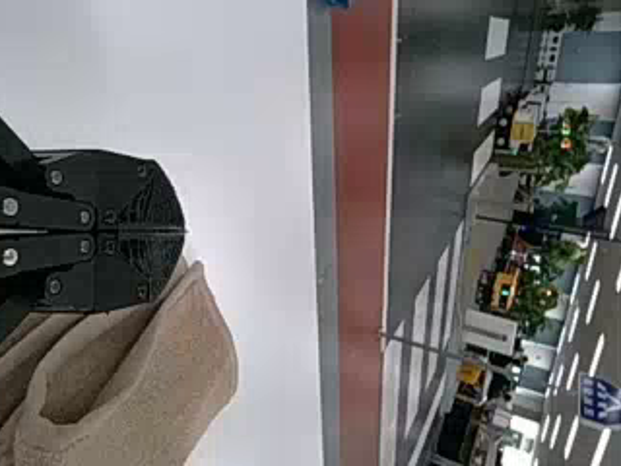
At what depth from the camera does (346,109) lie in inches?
93.57

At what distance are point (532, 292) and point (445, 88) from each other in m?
7.352

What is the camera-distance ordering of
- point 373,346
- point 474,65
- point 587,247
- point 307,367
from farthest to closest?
point 587,247, point 474,65, point 373,346, point 307,367

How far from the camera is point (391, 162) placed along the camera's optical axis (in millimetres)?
3185

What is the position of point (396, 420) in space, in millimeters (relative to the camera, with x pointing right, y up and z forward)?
(1039, -2246, 4997)

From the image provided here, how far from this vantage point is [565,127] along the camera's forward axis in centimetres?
870.9

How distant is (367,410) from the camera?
3.875 m

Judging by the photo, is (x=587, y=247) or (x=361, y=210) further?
(x=587, y=247)

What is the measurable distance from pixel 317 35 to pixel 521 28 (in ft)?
28.470

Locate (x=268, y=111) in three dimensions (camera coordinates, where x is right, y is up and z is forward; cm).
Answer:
(-4.3, 12.5, 43.5)

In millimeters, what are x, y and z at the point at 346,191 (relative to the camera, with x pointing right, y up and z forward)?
(222, 256, 2573)

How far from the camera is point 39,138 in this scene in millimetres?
252

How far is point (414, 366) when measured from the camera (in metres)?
5.248

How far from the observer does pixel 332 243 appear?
2542 millimetres

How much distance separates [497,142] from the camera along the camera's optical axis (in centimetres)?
841.4

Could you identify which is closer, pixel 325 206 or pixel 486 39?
pixel 325 206

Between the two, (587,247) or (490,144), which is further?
(587,247)

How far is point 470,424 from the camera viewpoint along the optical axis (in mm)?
8699

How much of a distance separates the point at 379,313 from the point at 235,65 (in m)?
3.445

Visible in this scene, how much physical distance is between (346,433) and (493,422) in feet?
23.443

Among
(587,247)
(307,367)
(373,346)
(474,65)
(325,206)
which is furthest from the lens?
(587,247)

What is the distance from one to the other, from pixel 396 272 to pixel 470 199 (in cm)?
337.5

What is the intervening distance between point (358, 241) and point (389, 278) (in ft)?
3.118
